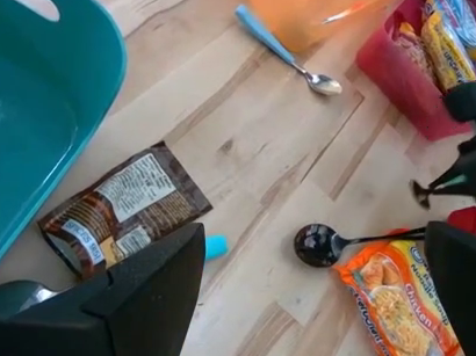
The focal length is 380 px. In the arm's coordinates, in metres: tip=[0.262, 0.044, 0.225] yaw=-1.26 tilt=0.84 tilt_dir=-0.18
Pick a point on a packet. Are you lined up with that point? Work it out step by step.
Packet: at (144, 201)
Where the gripper would land, going straight down: (163, 287)
Error right in the image ≈ -0.024 m
Error up in the image ≈ 0.068 m
Image right, in the arm's axes = (cos(yaw), sin(yaw)) = (cos(-1.26), sin(-1.26)) = (0.306, -0.952)
Image up, in the arm's axes = (-sin(yaw), cos(yaw)) = (0.952, 0.306)
Move = error right × image right + error up × image up = -0.024 × (0.306, -0.952) + 0.068 × (0.952, 0.306) = (0.057, 0.044) m
Target = tip + move = (0.262, 0.044) + (0.057, 0.044) = (0.319, 0.088) m
Length of the move = √(0.057² + 0.044²) = 0.072 m
Lined up (within 0.02 m)? 0.072 ≥ 0.02, so no
